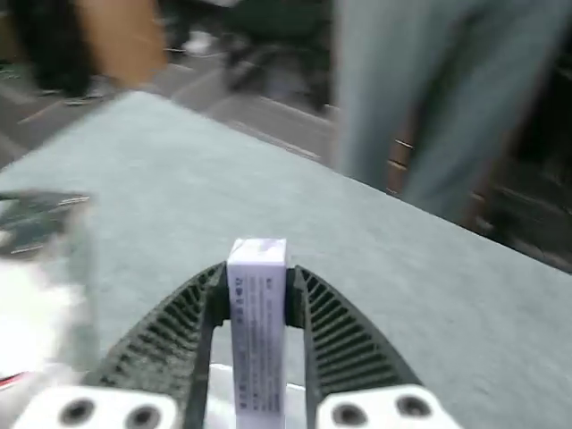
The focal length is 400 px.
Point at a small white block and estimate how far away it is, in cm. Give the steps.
Pixel: (257, 314)
Opposite edges: (231, 333), (284, 333)
Apparent size = 284 − 231 = 53 px
Actual size ≈ 1.7 cm
Distance from the camera = focal length × actual size / apparent size = 400 × 1.7 / 53 = 12.8 cm
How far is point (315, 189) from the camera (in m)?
0.525
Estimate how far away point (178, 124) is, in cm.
63.9
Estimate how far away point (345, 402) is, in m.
0.075
